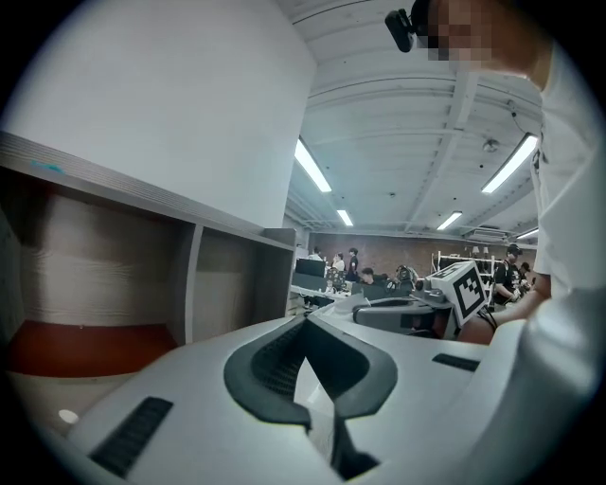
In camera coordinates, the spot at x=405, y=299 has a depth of 7.8 inches.
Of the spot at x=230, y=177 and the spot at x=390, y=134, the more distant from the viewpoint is the spot at x=390, y=134.
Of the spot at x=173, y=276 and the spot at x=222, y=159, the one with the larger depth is the spot at x=222, y=159.
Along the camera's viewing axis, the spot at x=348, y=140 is 65.3 inches out.
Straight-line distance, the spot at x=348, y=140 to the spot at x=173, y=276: 88.5 inches.
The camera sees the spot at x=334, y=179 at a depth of 105.8 inches.
